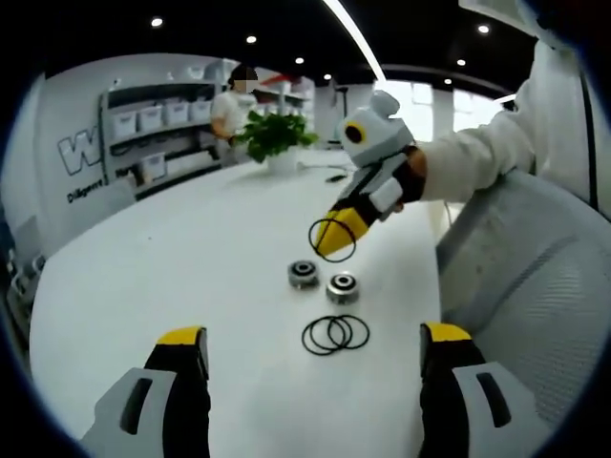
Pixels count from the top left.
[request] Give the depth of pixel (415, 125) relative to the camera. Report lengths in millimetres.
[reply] 3909
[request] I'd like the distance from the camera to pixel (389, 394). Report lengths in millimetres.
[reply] 124
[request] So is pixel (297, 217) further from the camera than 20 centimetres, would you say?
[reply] Yep
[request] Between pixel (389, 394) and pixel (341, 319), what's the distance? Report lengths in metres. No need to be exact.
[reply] 0.10
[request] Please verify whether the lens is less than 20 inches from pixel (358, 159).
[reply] Yep
